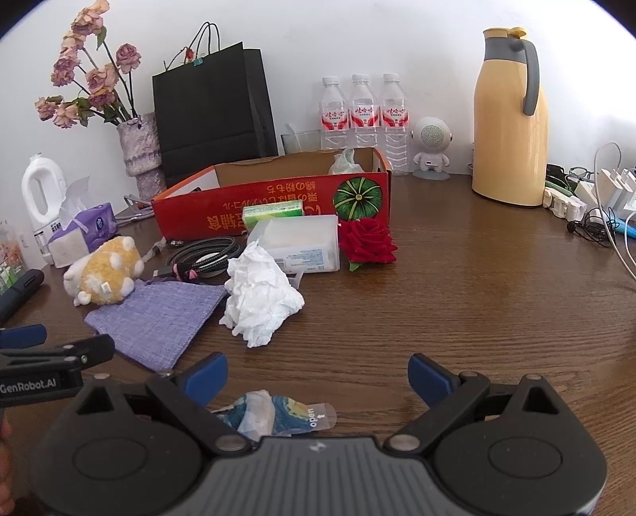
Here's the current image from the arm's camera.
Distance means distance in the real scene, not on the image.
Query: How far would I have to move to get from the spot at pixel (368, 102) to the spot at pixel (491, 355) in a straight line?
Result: about 53.8 centimetres
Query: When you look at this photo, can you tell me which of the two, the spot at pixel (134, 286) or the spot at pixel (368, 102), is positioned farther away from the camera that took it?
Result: the spot at pixel (368, 102)
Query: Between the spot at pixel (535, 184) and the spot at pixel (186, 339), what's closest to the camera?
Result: the spot at pixel (186, 339)
